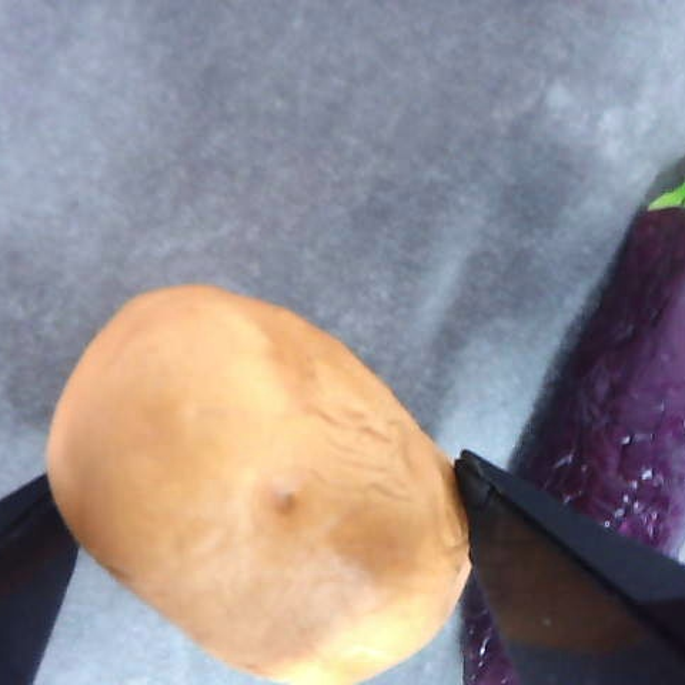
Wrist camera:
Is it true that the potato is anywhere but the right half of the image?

yes

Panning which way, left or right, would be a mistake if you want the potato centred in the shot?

right

